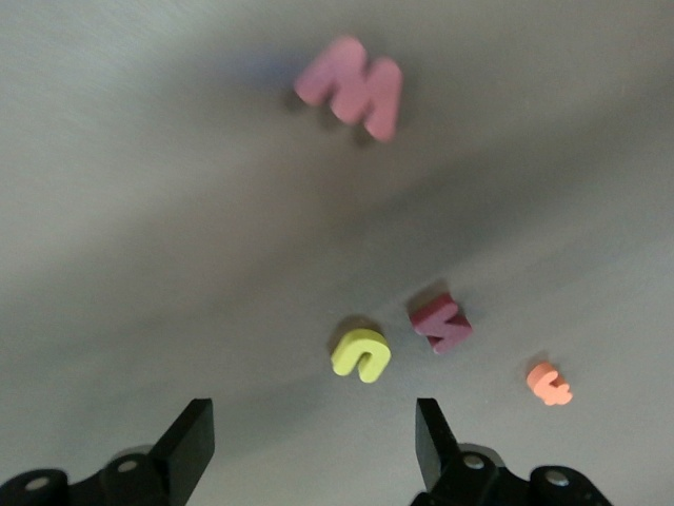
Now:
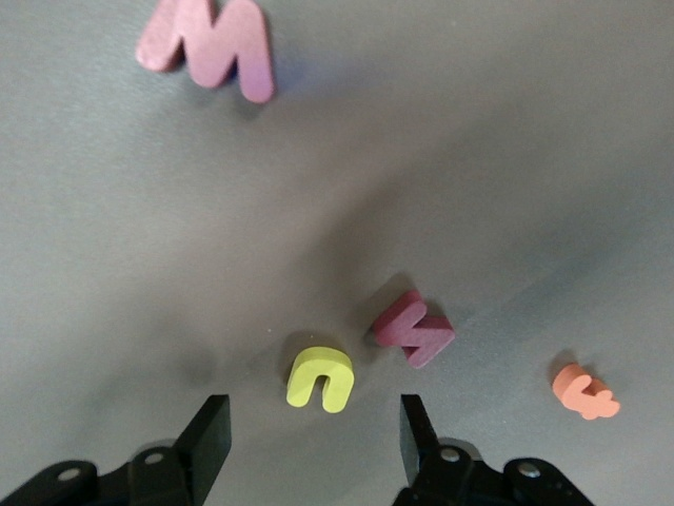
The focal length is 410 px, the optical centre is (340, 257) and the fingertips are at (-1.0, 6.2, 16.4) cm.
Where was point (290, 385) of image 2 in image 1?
[338, 358]
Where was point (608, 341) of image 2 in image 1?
[573, 346]
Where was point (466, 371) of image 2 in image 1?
[471, 360]
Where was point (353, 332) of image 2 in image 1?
[394, 320]
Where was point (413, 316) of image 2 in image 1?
[446, 314]
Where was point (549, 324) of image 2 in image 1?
[536, 330]
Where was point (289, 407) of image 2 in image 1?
[329, 375]
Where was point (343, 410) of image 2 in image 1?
[376, 381]
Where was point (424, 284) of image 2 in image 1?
[456, 289]
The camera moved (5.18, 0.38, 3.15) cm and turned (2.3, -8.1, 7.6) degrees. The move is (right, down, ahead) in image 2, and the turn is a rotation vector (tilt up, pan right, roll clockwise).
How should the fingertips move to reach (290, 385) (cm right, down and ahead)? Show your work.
Same point in image 1: (338, 358)
Lens distortion: small
Corrected for the turn = (338, 358) rotated by (-2.3, 8.1, -7.6) degrees = (411, 372)
Parallax in x = 411 - 290 = 121 px
Pixels from centre = 411 - 340 = 71 px
Depth = (focal length * move right - pixels from centre * move ahead) / parallax = (410 * 5.18 - 71 * 3.15) / 121 = (2123.8 - 223.65) / 121 = 1900.15 / 121 = 15.7 cm
Right of the camera = (x - centre x) * depth / focal length = (290 - 340) * 15.7 / 410 = -1.9 cm
Down from the camera = (y - centre y) * depth / focal length = (385 - 257) * 15.7 / 410 = 4.9 cm
Offset = (right, down, depth) - fingertips = (-1.9, 4.9, 15.7) - (-1.0, 6.2, 16.4) = (-0.9, -1.3, -0.7) cm
Would the fingertips close on that exact spot? maybe
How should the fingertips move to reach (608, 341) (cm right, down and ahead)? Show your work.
Same point in image 1: (573, 346)
Lens distortion: small
Corrected for the turn = (573, 346) rotated by (-2.3, 8.1, -7.6) degrees = (672, 334)
Parallax in x = 672 - 608 = 64 px
Pixels from centre = 672 - 340 = 332 px
Depth = (focal length * move right - pixels from centre * move ahead) / parallax = (410 * 5.18 - 332 * 3.15) / 64 = (2123.8 - 1045.8) / 64 = 1078 / 64 = 16.8 cm
Right of the camera ≈ 11.2 cm
Down from the camera ≈ 3.4 cm
Offset = (right, down, depth) - fingertips = (11.2, 3.4, 16.8) - (-1.0, 6.2, 16.4) = (12.2, -2.8, 0.4) cm
Would the fingertips close on that exact spot? no
